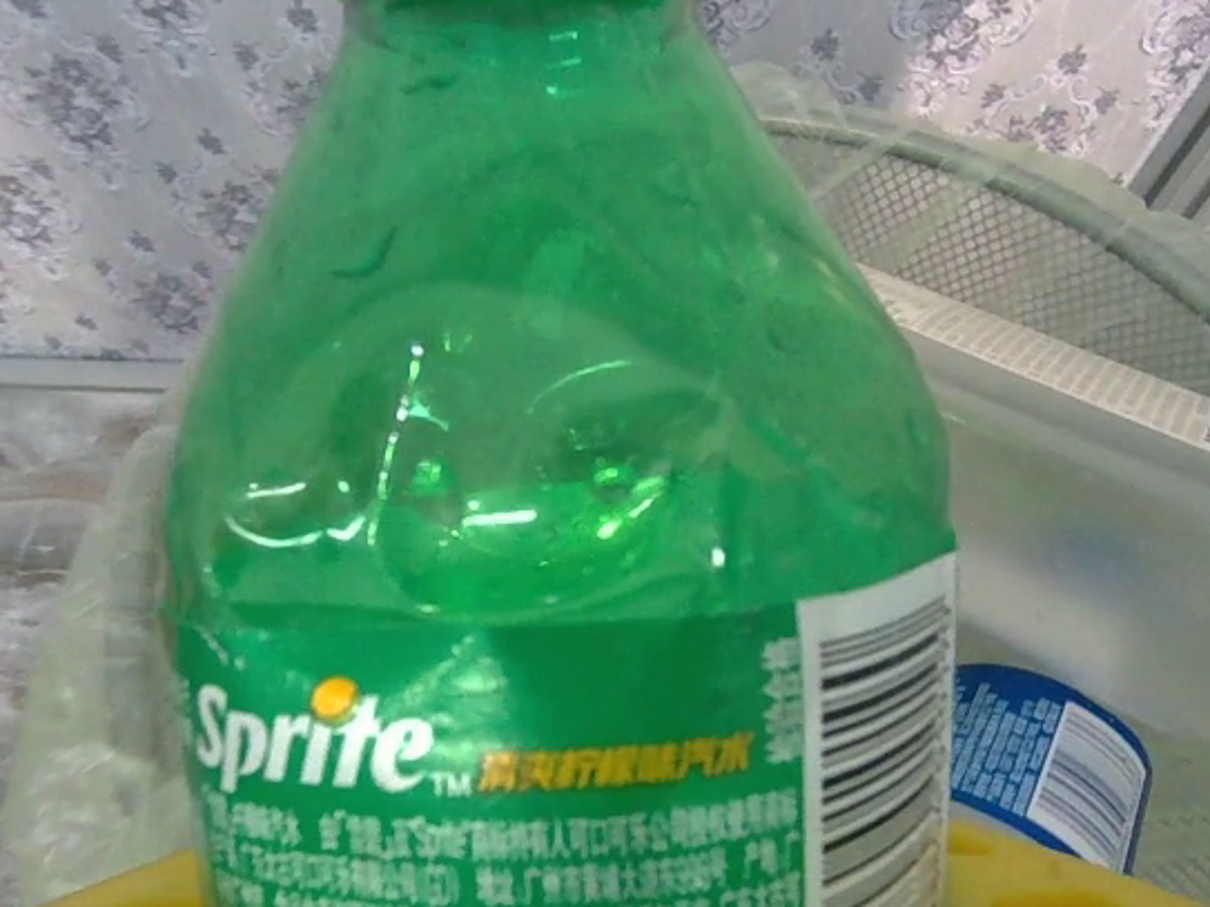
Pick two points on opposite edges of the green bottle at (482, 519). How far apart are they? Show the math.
Physical size ≈ 5.6 cm
Edge pixels: (168, 519), (950, 519)
Size in the image = 950 - 168 = 782 px
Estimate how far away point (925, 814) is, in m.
0.060
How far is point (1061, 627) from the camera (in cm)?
18.9
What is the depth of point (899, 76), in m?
0.402
